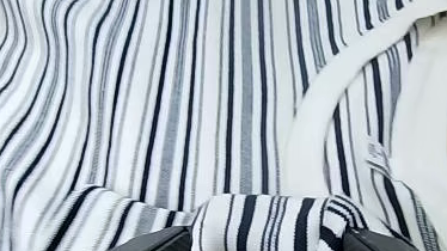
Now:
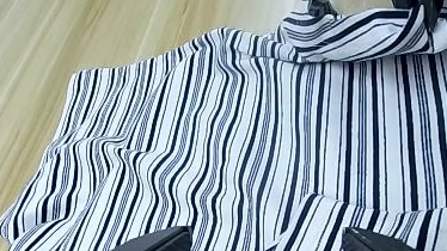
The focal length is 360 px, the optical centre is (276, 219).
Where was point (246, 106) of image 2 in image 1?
[27, 65]
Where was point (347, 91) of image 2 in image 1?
[160, 55]
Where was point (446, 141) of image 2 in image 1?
[267, 125]
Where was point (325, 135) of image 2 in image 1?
[123, 111]
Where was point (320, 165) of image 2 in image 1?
[113, 150]
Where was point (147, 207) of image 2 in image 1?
out of view
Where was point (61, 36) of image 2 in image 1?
out of view
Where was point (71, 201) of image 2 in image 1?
out of view
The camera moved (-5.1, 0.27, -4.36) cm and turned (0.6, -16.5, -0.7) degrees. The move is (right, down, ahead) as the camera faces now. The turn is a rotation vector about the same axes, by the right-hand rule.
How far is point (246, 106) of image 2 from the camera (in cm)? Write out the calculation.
Match in image 1: (27, 65)
Lens distortion: small
With the camera's turn undone = (27, 65) rotated by (-0.6, 16.5, 0.7) degrees = (160, 88)
Shift in x = 160 - 246 = -86 px
Pixels from centre = 160 - 276 = -116 px
Depth = (focal length * move right - pixels from centre * move ahead) / shift = (360 * (-5.1) - (-116) * (-4.36)) / (-86) = (-1836 - 505.76) / (-86) = -2341.76 / (-86) = 27.2 cm
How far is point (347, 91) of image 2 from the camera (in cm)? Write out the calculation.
Match in image 1: (160, 55)
Lens distortion: small
With the camera's turn undone = (160, 55) rotated by (-0.6, 16.5, 0.7) degrees = (270, 66)
Shift in x = 270 - 347 = -77 px
Pixels from centre = 270 - 276 = -6 px
Depth = (focal length * move right - pixels from centre * move ahead) / shift = (360 * (-5.1) - (-6) * (-4.36)) / (-77) = (-1836 - 26.16) / (-77) = -1862.16 / (-77) = 24.2 cm
